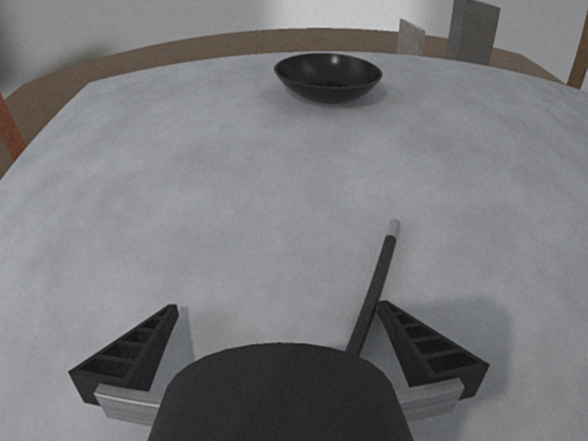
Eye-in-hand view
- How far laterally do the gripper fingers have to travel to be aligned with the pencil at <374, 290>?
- Should be 4.9 cm to the right.
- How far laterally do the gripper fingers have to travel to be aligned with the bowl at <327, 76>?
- Should be 6.2 cm to the right.
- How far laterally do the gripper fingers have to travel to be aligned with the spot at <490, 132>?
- Should be 22.8 cm to the right.
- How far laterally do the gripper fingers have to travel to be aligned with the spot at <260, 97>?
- Should be 1.7 cm to the left.
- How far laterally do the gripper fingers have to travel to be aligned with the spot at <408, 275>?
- Should be 7.4 cm to the right.
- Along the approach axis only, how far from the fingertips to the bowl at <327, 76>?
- The bowl at <327, 76> is 24.8 cm ahead.
